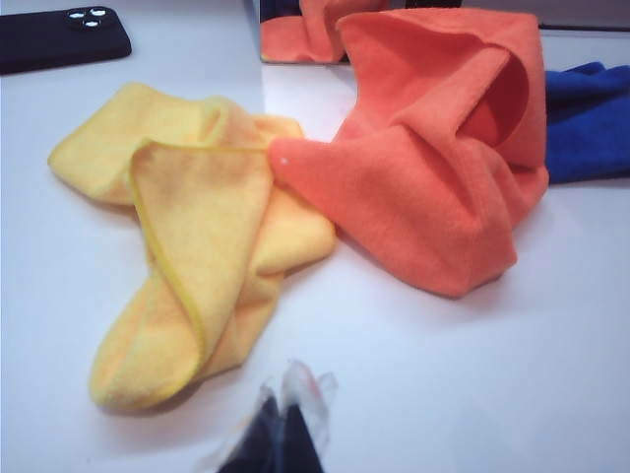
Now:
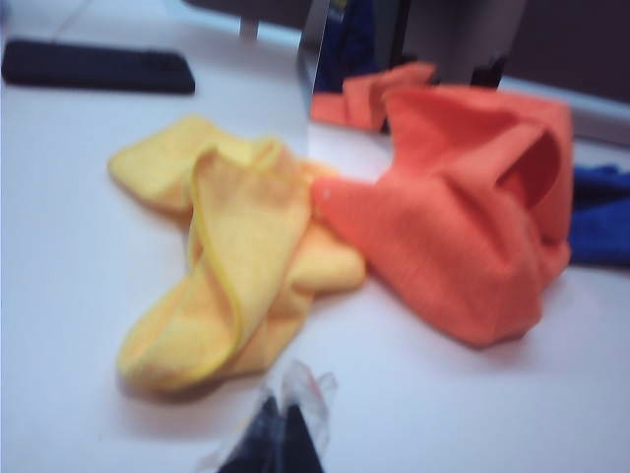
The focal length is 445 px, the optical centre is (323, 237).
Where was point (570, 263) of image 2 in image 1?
[550, 185]
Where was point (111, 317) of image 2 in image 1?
[80, 335]
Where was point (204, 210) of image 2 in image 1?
[149, 214]
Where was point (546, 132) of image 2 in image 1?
[511, 59]
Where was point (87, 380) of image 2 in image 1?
[67, 405]
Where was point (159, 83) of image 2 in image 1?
[90, 48]
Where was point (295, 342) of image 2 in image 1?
[270, 326]
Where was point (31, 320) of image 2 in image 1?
[1, 352]
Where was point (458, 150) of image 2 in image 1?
[424, 78]
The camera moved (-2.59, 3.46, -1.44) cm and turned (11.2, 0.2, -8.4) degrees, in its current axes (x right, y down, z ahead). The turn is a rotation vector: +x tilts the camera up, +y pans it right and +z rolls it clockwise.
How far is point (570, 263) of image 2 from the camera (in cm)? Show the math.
Same point in image 1: (550, 185)
Lens distortion: small
With the camera's turn undone = (550, 185) rotated by (-11.2, -0.2, 8.4) degrees = (548, 306)
Shift in y = 306 − 263 = 43 px
Pixels from centre = 306 − 237 = 69 px
Depth = (focal length × move down − pixels from centre × move ahead) / shift = (445 × 3.46 − 69 × (-1.44)) / 43 = (1539.7 − (-99.36)) / 43 = 1639.06 / 43 = 38.1 cm
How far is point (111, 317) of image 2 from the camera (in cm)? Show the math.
Same point in image 1: (80, 335)
Lens distortion: small
With the camera's turn undone = (80, 335) rotated by (-11.2, -0.2, 8.4) degrees = (45, 391)
Shift in y = 391 − 317 = 74 px
Pixels from centre = 391 − 237 = 154 px
Depth = (focal length × move down − pixels from centre × move ahead) / shift = (445 × 3.46 − 154 × (-1.44)) / 74 = (1539.7 − (-221.76)) / 74 = 1761.46 / 74 = 23.8 cm
